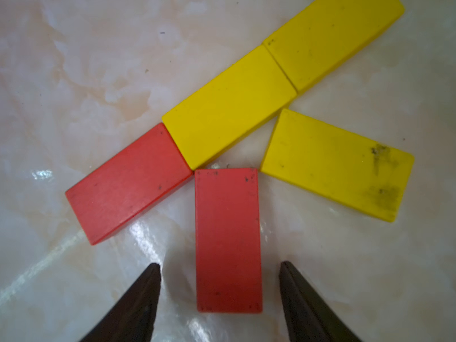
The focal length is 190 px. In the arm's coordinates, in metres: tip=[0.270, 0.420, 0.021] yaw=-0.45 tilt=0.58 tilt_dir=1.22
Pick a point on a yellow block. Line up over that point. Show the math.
Yellow block: pixel (319, 157)
Spot straight below the gripper: (217, 275)
Gap right in the picture ≈ 0.049 m
Gap up in the picture ≈ 0.054 m
Picture right, in the arm's axes = (cos(yaw), sin(yaw)) = (cos(-0.45), sin(-0.45)) = (0.900, -0.435)
Picture up, in the arm's axes = (-sin(yaw), cos(yaw)) = (0.435, 0.900)
Move = gap right · picture right + gap up · picture up = 0.049 · (0.900, -0.435) + 0.054 · (0.435, 0.900) = (0.068, 0.027) m
New position = tip + move = (0.270, 0.420) + (0.068, 0.027) = (0.338, 0.447) m
Distance to move = √(0.068² + 0.027²) = 0.073 m
Lined up before the move (within 0.02 m)? 0.073 ≥ 0.02, so no
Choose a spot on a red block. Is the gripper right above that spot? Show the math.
Red block: pixel (228, 266)
Spot straight below the gripper: (217, 275)
Gap right in the picture ≈ 0.006 m
Gap up in the picture ≈ 0.008 m
Picture right, in the arm's axes = (cos(yaw), sin(yaw)) = (cos(-0.45), sin(-0.45)) = (0.900, -0.435)
Picture up, in the arm's axes = (-sin(yaw), cos(yaw)) = (0.435, 0.900)
Move = gap right · picture right + gap up · picture up = 0.006 · (0.900, -0.435) + 0.008 · (0.435, 0.900) = (0.009, 0.005) m
New position = tip + move = (0.270, 0.420) + (0.009, 0.005) = (0.279, 0.425) m
Distance to move = √(0.009² + 0.005²) = 0.010 m
Lined up (within 0.02 m)? 0.010 < 0.02, so yes
